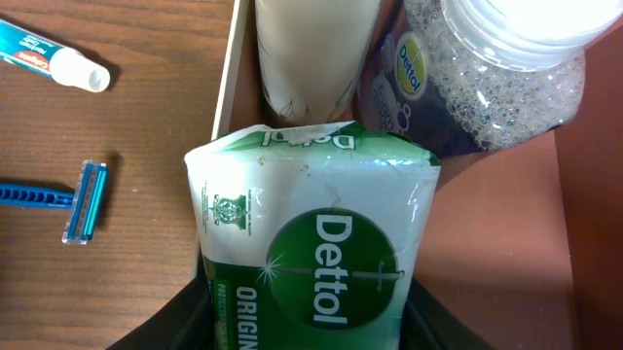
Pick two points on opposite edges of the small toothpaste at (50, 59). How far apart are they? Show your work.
Actual size ≈ 2.0 cm
Edges: (44, 75), (58, 43)
Size in the image = √((58 − 44)² + (75 − 43)²) = 35 px
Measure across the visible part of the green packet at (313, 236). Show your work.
Actual size ≈ 4.8 cm
Edges: (199, 236), (421, 236)
Size in the image = 421 − 199 = 222 px
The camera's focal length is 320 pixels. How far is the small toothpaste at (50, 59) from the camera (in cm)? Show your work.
Depth = focal length × actual size ÷ size in the image = 320 × 2.0 ÷ 35 = 18.3 cm
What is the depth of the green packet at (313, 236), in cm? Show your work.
Depth = focal length × actual size ÷ size in the image = 320 × 4.8 ÷ 222 = 6.9 cm
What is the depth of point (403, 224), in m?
0.064
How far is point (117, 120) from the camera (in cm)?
19.2
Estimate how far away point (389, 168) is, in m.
0.063
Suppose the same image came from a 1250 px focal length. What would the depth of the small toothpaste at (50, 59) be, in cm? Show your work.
Depth = focal length × actual size ÷ size in the image = 1250 × 2.0 ÷ 35 = 71.4 cm
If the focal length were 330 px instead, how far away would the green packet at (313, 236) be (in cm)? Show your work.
Depth = focal length × actual size ÷ size in the image = 330 × 4.8 ÷ 222 = 7.1 cm
